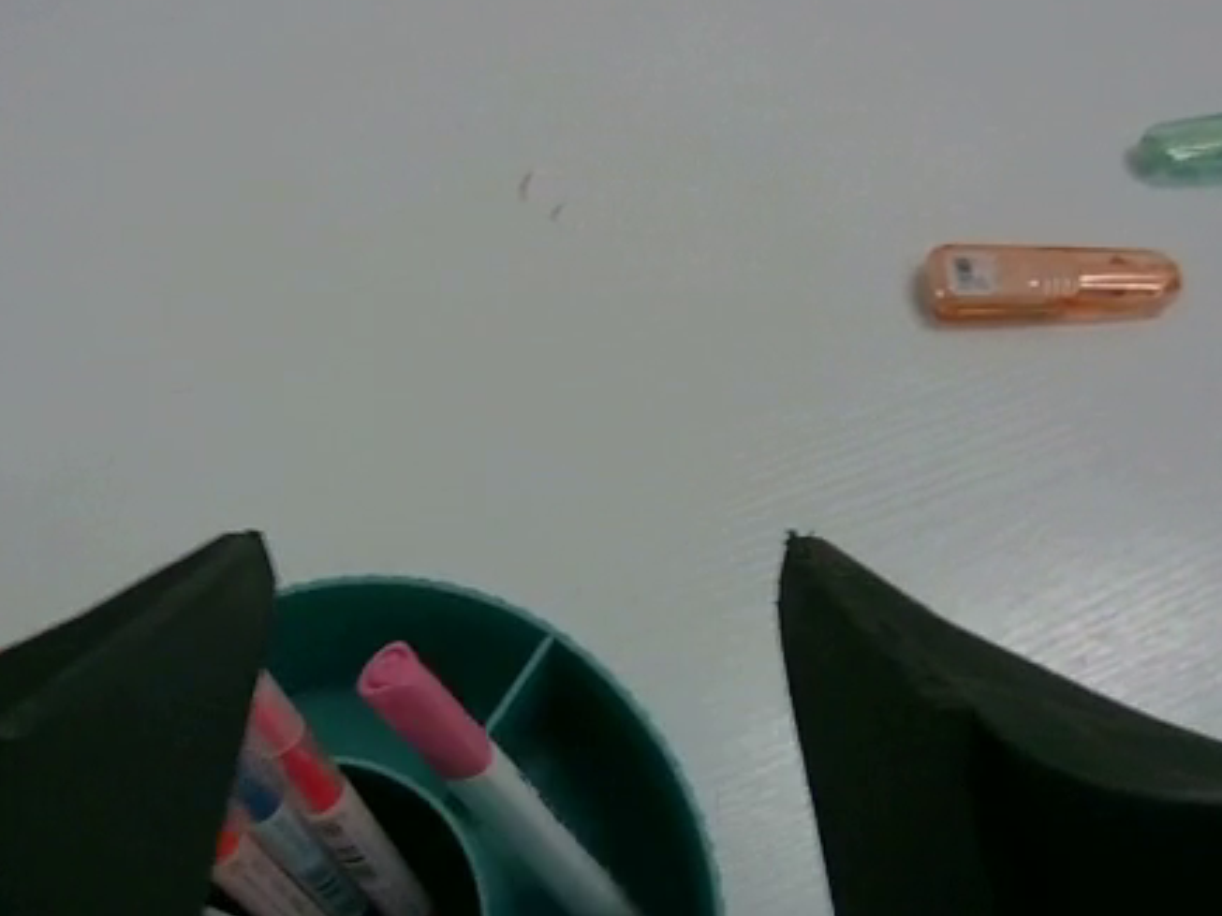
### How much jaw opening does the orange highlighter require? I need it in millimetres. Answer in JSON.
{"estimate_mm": 27}

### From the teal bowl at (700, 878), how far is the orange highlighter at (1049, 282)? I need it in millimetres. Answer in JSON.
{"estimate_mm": 242}

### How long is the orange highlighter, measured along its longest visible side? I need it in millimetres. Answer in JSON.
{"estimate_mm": 87}

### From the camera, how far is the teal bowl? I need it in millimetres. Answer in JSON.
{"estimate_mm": 220}

